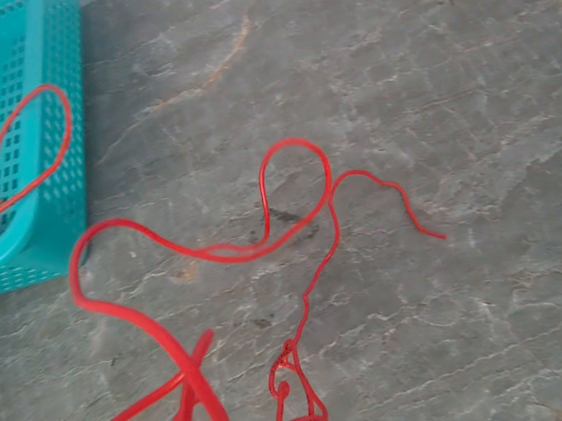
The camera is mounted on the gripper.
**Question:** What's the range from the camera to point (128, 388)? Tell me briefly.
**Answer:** Close to 10.7 in.

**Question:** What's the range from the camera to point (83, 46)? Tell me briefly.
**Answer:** Close to 16.3 in.

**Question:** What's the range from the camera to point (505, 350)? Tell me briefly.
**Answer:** Close to 9.8 in.

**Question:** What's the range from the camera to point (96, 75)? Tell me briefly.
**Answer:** Close to 15.6 in.

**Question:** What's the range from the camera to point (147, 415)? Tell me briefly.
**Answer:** Close to 10.4 in.

